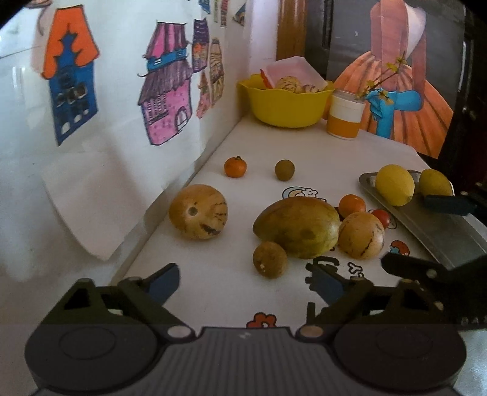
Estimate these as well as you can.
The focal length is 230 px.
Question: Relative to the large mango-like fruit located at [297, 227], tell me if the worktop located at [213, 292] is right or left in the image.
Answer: left

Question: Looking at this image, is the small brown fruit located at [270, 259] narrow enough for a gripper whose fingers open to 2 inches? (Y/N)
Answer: Y

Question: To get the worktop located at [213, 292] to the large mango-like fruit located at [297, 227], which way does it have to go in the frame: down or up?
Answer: up

